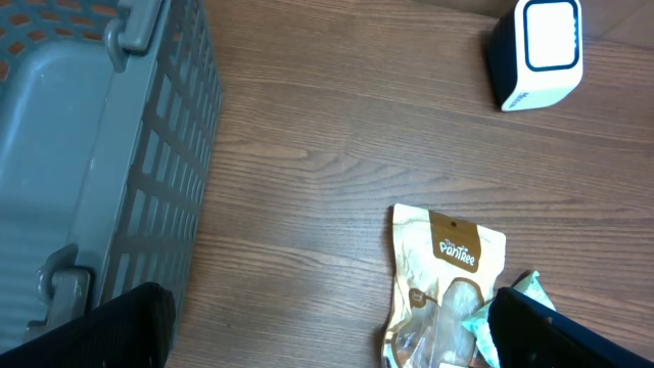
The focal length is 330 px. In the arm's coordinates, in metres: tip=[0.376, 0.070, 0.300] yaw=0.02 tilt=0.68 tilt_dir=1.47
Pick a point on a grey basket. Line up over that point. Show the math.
Grey basket: at (107, 123)
Spot straight below the gripper: (300, 269)
Offset right in the image ≈ -0.099 m
Offset up in the image ≈ 0.073 m
Image right, in the arm's axes = (cos(yaw), sin(yaw)) = (cos(0.02), sin(0.02)) = (1.000, 0.020)
Image up, in the arm's axes = (-sin(yaw), cos(yaw)) = (-0.020, 1.000)
Move = offset right × image right + offset up × image up = -0.099 × (1.000, 0.020) + 0.073 × (-0.020, 1.000) = (-0.100, 0.071) m
New position = tip + move = (0.376, 0.070) + (-0.100, 0.071) = (0.276, 0.141) m
Distance to move = √((-0.100)² + 0.071²) = 0.123 m
Lined up already (within 0.02 m)? 0.123 ≥ 0.02, so no
